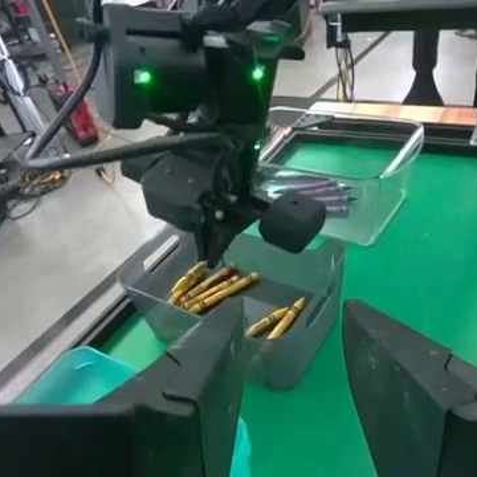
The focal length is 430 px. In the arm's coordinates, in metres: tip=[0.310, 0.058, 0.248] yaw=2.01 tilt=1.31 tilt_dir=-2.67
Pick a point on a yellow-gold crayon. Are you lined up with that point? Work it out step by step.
Yellow-gold crayon: at (241, 286)
Spot straight below the gripper: below the image
Error right in the image ≈ -0.059 m
Error up in the image ≈ 0.288 m
Image right, in the arm's axes = (cos(yaw), sin(yaw)) = (cos(2.01), sin(2.01)) = (-0.425, 0.905)
Image up, in the arm's axes = (-sin(yaw), cos(yaw)) = (-0.905, -0.425)
Move = error right × image right + error up × image up = -0.059 × (-0.425, 0.905) + 0.288 × (-0.905, -0.425) = (-0.236, -0.176) m
New position = tip + move = (0.310, 0.058) + (-0.236, -0.176) = (0.074, -0.118) m
Distance to move = √((-0.236)² + (-0.176)²) = 0.294 m
Lined up (within 0.02 m)? 0.294 ≥ 0.02, so no
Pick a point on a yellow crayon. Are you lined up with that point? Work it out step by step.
Yellow crayon: at (276, 316)
Spot straight below the gripper: below the image
Error right in the image ≈ -0.023 m
Error up in the image ≈ 0.236 m
Image right, in the arm's axes = (cos(yaw), sin(yaw)) = (cos(2.01), sin(2.01)) = (-0.425, 0.905)
Image up, in the arm's axes = (-sin(yaw), cos(yaw)) = (-0.905, -0.425)
Move = error right × image right + error up × image up = -0.023 × (-0.425, 0.905) + 0.236 × (-0.905, -0.425) = (-0.204, -0.121) m
New position = tip + move = (0.310, 0.058) + (-0.204, -0.121) = (0.106, -0.063) m
Distance to move = √((-0.204)² + (-0.121)²) = 0.237 m
Lined up (within 0.02 m)? 0.237 ≥ 0.02, so no
